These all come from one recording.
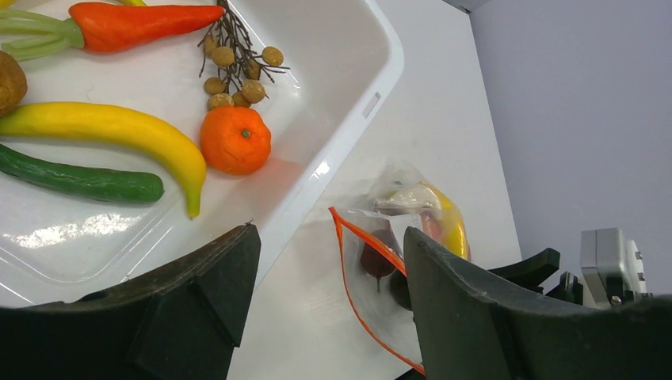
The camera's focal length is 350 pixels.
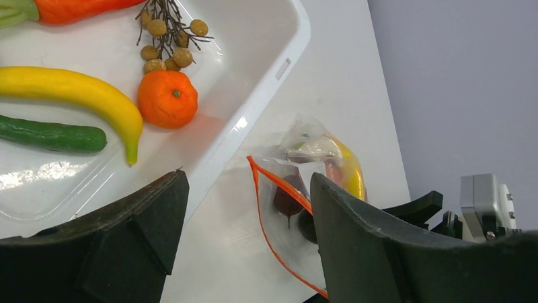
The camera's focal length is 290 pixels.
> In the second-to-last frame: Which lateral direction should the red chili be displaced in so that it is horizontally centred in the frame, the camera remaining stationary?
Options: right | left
right
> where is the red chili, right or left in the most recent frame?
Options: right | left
left
